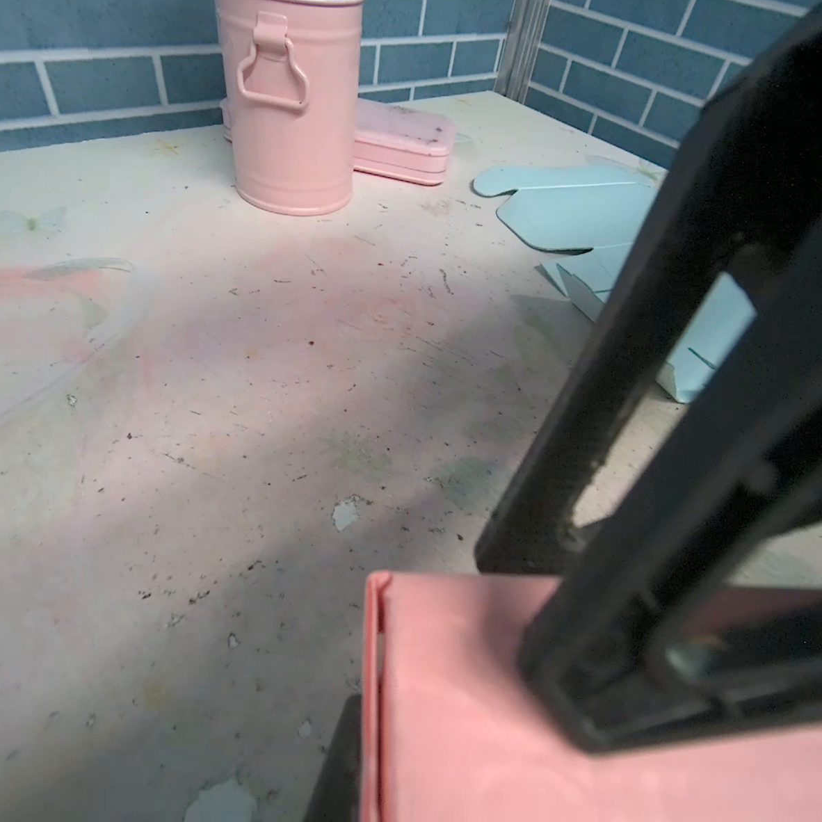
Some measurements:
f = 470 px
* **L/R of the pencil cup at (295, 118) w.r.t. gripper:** left
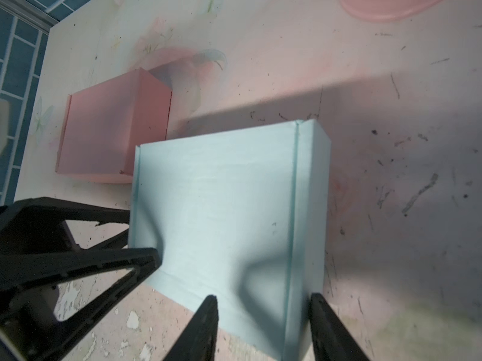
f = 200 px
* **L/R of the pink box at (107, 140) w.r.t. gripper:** left
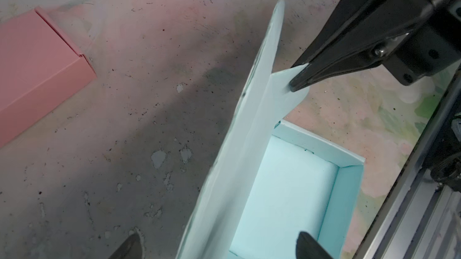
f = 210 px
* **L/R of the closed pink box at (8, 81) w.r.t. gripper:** left
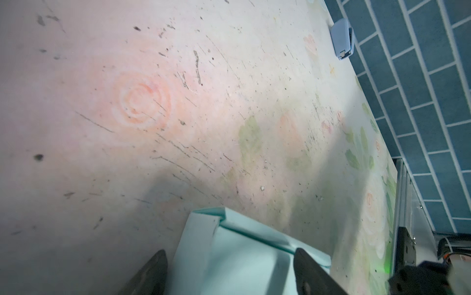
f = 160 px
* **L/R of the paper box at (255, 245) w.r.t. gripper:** right
